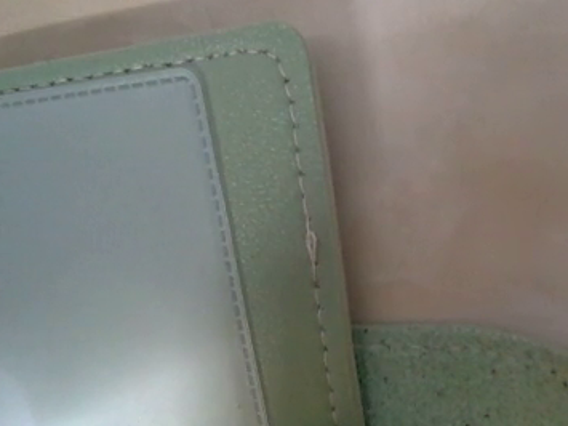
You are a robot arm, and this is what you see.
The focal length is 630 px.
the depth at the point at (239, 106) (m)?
0.083 m
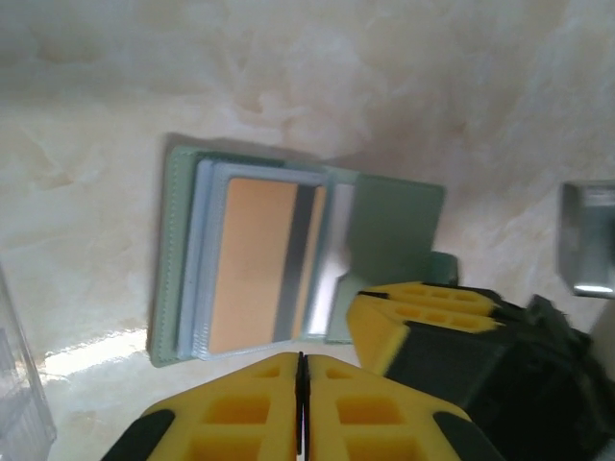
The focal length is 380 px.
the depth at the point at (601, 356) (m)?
0.149 m
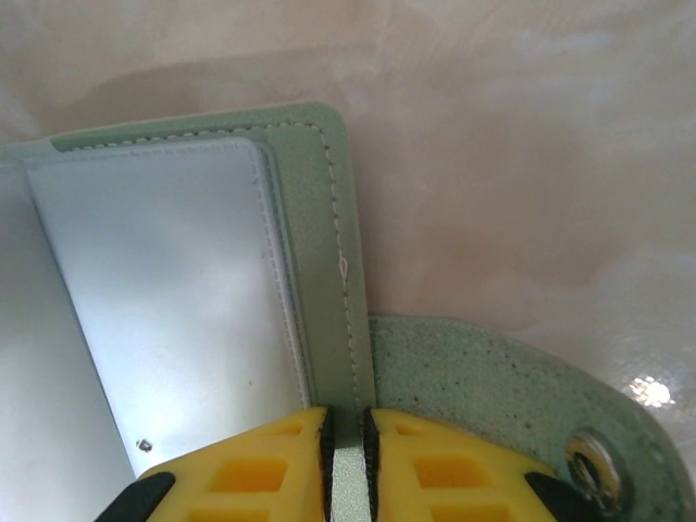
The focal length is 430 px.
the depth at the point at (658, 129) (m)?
0.064 m
